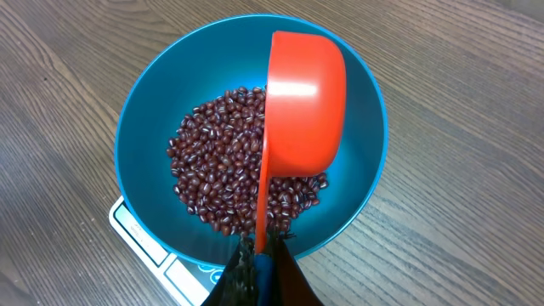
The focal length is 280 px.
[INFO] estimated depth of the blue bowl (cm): 21.9
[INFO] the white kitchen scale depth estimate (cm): 22.2
